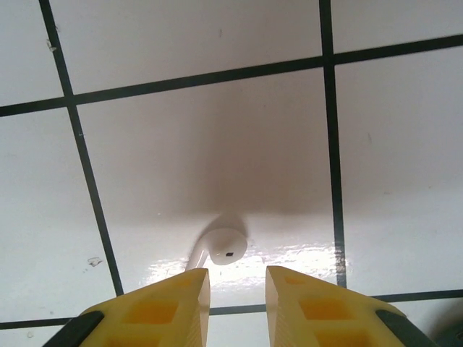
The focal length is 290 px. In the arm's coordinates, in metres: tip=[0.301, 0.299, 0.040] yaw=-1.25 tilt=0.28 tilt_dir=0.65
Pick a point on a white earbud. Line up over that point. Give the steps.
White earbud: at (223, 246)
Spot straight below the gripper: (243, 245)
Error right in the picture ≈ -0.009 m
Error up in the picture ≈ 0.000 m
Picture right, in the arm's axes = (cos(yaw), sin(yaw)) = (cos(-1.25), sin(-1.25)) = (0.315, -0.949)
Picture up, in the arm's axes = (-sin(yaw), cos(yaw)) = (0.949, 0.315)
Move = error right × picture right + error up × picture up = -0.009 × (0.315, -0.949) + 0.000 × (0.949, 0.315) = (-0.003, 0.009) m
New position = tip + move = (0.301, 0.299) + (-0.003, 0.009) = (0.298, 0.308) m
Length of the move = √((-0.003)² + 0.009²) = 0.009 m
Lined up before the move (within 0.02 m)? 0.009 < 0.02, so yes
